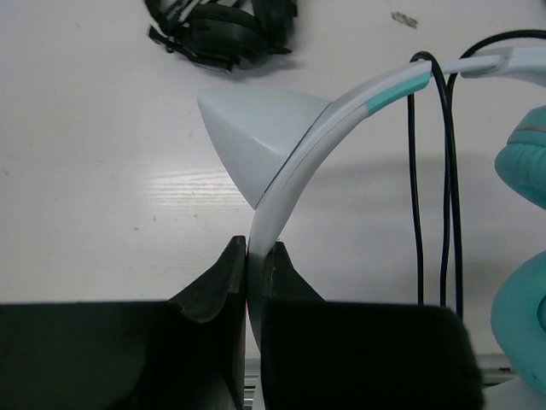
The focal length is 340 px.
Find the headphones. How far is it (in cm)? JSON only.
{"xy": [220, 38], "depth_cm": 32.9}
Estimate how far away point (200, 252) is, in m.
0.40
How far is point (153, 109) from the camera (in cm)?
40.0
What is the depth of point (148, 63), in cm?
39.9
